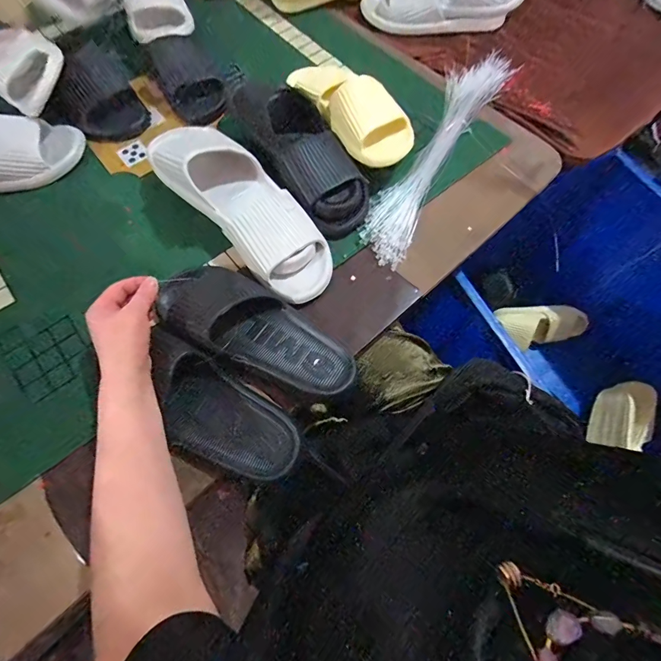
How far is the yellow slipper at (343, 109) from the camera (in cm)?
56.5
